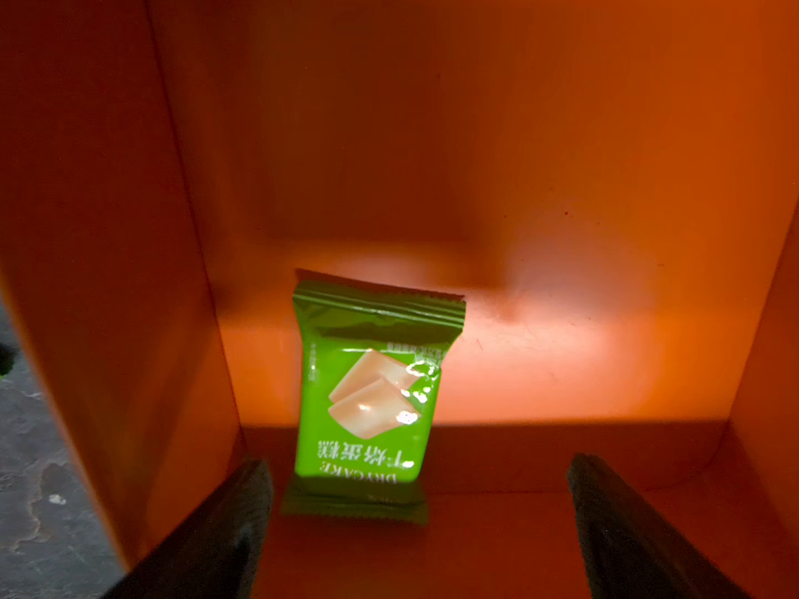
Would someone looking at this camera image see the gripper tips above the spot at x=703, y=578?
yes
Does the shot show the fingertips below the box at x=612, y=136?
yes
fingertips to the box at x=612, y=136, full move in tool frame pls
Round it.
right 2 inches / up 3 inches / forward 2 inches
